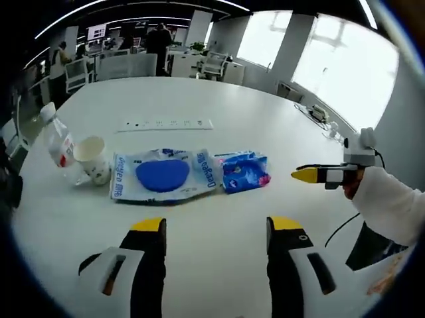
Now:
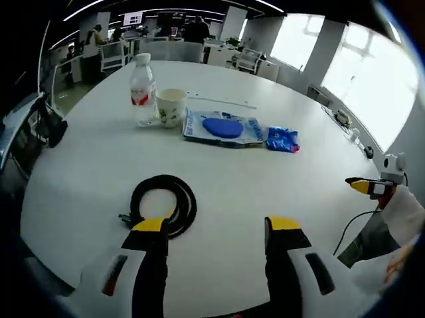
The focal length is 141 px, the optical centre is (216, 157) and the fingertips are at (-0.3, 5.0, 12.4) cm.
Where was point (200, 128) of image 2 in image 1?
[132, 182]
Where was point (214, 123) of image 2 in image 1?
[149, 171]
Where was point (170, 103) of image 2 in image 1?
[86, 163]
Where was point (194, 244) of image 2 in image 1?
out of view
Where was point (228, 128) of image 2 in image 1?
[168, 176]
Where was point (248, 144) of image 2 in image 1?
[193, 196]
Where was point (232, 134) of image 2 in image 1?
[172, 184]
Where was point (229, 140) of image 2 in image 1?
[168, 195]
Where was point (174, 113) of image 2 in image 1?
[96, 172]
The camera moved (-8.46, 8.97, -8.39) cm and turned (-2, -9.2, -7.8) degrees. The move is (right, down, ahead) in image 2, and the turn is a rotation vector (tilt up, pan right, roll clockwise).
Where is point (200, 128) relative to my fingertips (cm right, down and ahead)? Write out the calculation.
Same point in image 1: (132, 182)
Lens distortion: too large to triangulate
Depth by eye ~ 33.8 cm
Right of the camera ~ -4.0 cm
Down from the camera ~ -7.0 cm
From the fingertips = (right, down, depth) - fingertips = (-4.0, -7.0, 33.8) - (-0.3, 5.0, 12.4) = (-3.7, -12.0, 21.4) cm
Between the fingers? no
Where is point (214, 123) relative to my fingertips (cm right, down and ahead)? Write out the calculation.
Same point in image 1: (149, 171)
Lens distortion: too large to triangulate
Depth by eye ~ 35.5 cm
Right of the camera ~ -0.6 cm
Down from the camera ~ -8.8 cm
From the fingertips = (right, down, depth) - fingertips = (-0.6, -8.8, 35.5) - (-0.3, 5.0, 12.4) = (-0.3, -13.8, 23.1) cm
Between the fingers? no
